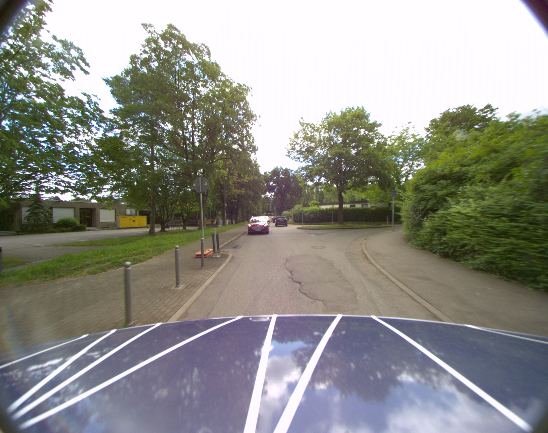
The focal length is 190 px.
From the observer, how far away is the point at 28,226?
22733 millimetres

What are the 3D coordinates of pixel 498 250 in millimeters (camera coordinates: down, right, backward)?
(648, 4574, -3934)

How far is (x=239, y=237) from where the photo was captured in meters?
15.4

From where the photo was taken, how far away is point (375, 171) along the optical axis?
63.4 feet

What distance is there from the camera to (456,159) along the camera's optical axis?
22.5 ft

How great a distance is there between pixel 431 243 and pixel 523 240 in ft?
9.81

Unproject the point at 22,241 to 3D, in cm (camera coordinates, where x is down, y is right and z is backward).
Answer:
(210, -2330, -1776)

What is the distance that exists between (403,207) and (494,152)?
4.98m

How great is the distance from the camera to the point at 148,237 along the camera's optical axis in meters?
21.0

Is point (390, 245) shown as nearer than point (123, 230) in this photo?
Yes

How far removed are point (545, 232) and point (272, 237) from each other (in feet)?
42.3

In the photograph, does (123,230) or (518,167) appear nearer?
(518,167)

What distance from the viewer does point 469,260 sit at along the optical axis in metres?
4.83

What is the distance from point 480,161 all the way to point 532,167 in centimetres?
264

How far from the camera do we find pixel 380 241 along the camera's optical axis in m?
10.6

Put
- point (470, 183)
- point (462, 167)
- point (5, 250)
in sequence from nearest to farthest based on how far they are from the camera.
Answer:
point (470, 183) < point (462, 167) < point (5, 250)

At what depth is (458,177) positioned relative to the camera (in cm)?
591

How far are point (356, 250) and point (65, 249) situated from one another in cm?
1937

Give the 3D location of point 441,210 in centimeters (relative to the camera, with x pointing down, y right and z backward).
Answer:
(-27, 542, -626)

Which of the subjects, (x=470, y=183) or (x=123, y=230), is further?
(x=123, y=230)

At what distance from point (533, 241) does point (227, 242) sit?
11580 millimetres

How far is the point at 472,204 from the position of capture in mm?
5159

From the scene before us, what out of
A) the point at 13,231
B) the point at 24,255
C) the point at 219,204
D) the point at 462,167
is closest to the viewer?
the point at 462,167
